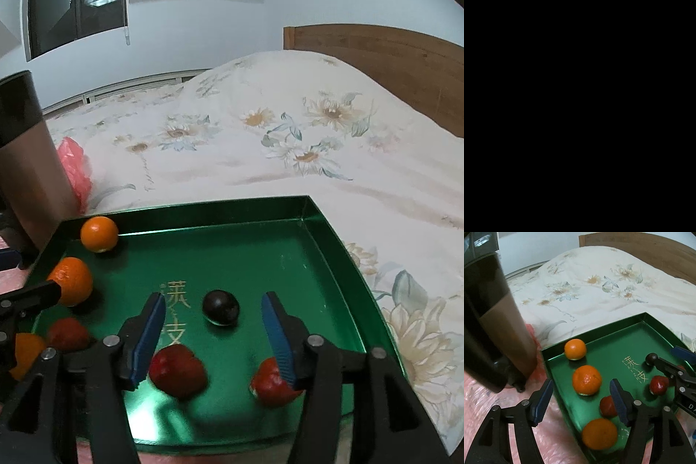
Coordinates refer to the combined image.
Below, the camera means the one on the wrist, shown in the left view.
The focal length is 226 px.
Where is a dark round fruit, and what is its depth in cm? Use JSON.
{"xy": [221, 307], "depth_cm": 14.8}
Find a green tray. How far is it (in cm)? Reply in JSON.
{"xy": [337, 241], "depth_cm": 18.3}
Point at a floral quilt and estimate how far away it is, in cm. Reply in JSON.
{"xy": [293, 138], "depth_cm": 39.9}
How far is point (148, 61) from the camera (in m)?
1.36
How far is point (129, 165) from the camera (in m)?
0.36
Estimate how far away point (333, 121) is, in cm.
40.6
